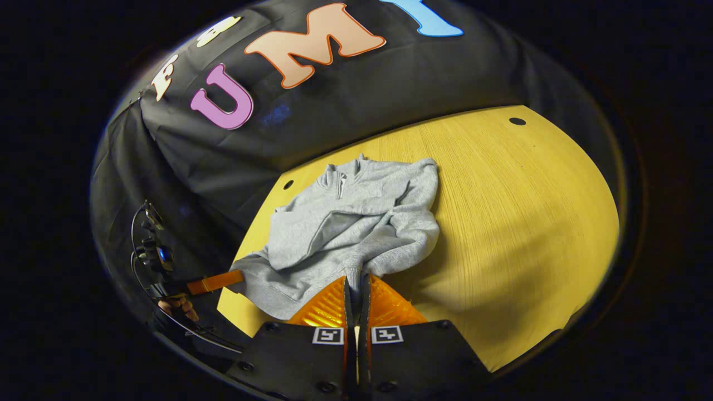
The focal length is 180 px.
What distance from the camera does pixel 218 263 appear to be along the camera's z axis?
0.825 metres

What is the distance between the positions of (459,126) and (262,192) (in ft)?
2.817

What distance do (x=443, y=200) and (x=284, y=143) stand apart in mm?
562

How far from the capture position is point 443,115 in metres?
0.481

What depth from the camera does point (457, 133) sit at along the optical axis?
1.344ft

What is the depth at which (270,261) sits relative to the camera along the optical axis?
1.104 ft

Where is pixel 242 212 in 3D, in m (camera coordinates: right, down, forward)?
(-0.593, 0.043, 0.792)

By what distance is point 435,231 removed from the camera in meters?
0.224

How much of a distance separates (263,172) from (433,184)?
27.31 inches

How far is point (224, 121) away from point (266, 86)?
0.233 metres

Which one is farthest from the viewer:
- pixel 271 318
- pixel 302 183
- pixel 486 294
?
pixel 302 183

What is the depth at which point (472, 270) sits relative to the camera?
19.8cm

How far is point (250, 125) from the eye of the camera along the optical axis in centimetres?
49.5

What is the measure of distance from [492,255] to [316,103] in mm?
593

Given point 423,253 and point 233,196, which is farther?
point 233,196

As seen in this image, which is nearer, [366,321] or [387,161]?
[366,321]

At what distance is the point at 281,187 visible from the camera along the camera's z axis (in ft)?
2.316

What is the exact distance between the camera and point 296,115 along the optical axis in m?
0.484

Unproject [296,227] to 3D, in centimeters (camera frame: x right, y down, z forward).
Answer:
(-12.6, 5.3, 35.3)

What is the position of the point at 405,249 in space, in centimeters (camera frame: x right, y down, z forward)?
(5.1, 5.2, 17.7)

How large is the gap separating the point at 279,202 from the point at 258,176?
21.7cm

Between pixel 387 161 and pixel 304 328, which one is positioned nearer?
pixel 304 328

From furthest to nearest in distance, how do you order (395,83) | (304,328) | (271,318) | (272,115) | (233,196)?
(233,196), (272,115), (395,83), (271,318), (304,328)
